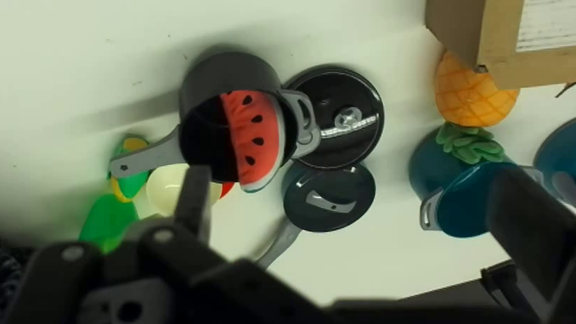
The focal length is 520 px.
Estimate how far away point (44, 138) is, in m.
0.54
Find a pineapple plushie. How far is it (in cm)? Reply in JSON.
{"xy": [475, 105], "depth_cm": 51.8}
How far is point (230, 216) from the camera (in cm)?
65.2
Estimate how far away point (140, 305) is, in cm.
11.5
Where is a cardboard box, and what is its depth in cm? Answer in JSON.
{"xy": [554, 10], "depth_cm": 42.6}
